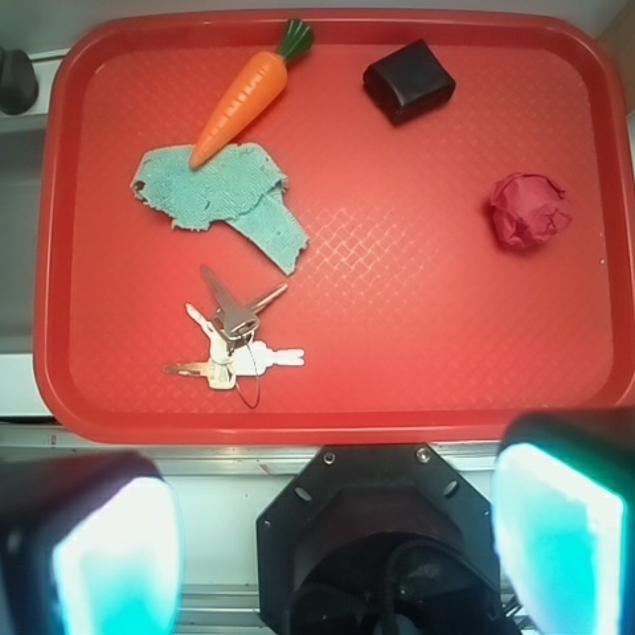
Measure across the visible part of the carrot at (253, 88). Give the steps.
True span ≈ 11.5 cm
Edge pixels: (195, 147), (311, 31)
Span in pixels = √((311 - 195)² + (147 - 31)²) = 164 px
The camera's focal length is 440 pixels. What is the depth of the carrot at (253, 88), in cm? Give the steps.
Distance = focal length × true span / span in pixels = 440 × 11.5 / 164 = 30.9 cm
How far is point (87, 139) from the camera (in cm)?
30.0
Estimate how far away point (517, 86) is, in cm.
31.2
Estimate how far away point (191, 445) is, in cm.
27.6
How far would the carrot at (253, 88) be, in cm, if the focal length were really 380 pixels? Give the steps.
Distance = focal length × true span / span in pixels = 380 × 11.5 / 164 = 26.6 cm
